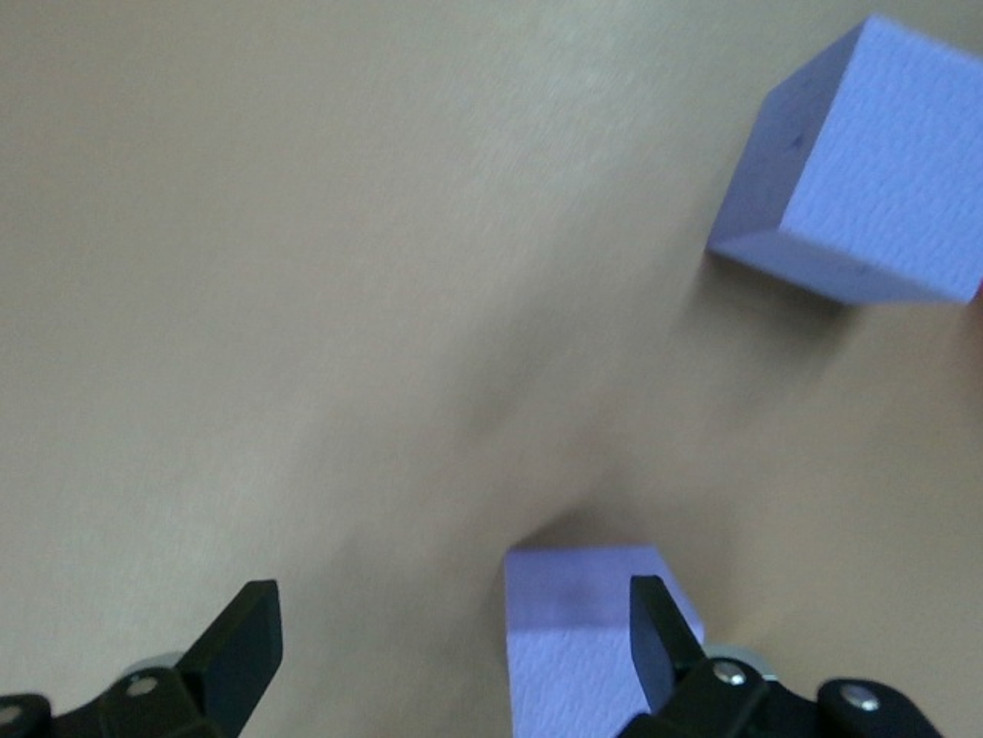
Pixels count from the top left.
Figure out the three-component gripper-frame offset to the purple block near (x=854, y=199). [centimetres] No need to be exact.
right: 11 cm, up: 11 cm, forward: 1 cm
